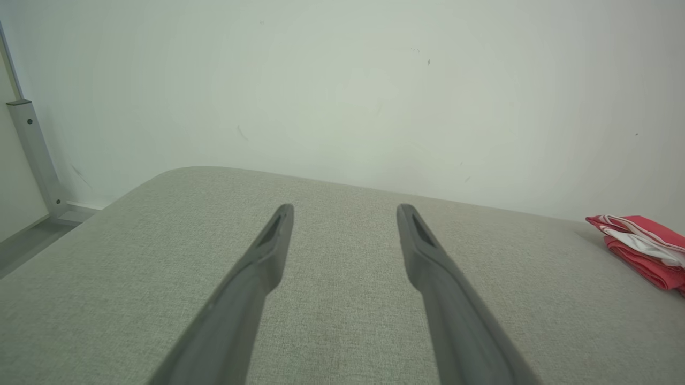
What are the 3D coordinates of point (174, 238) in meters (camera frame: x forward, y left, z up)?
(0.284, 0.182, -0.061)

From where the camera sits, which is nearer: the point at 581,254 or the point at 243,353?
the point at 243,353

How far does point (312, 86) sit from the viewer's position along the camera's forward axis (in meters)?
0.559

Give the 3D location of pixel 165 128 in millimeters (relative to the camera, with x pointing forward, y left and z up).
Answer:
(603, 407, 132)

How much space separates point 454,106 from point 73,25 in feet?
2.760

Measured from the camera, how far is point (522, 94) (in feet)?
1.817

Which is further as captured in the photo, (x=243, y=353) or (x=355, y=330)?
(x=355, y=330)

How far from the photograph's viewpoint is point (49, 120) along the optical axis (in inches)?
23.70

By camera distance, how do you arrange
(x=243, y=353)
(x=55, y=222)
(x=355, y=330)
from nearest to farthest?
1. (x=243, y=353)
2. (x=355, y=330)
3. (x=55, y=222)

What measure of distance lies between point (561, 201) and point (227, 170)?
0.806m

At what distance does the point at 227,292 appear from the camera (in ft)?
0.217

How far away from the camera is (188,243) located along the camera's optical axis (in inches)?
11.05

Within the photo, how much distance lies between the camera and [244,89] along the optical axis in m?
0.566

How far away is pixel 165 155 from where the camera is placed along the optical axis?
630 millimetres

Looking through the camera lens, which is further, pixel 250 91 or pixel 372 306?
pixel 250 91

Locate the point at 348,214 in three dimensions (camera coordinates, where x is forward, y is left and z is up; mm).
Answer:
(368, -13, -43)

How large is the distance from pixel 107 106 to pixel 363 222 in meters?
0.659

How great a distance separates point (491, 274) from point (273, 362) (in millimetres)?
248

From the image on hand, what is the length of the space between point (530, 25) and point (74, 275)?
2.618ft

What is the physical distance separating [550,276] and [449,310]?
350 millimetres

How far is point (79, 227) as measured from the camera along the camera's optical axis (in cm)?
29.8

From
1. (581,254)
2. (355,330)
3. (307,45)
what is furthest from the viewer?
(307,45)

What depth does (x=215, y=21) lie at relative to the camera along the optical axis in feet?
1.690
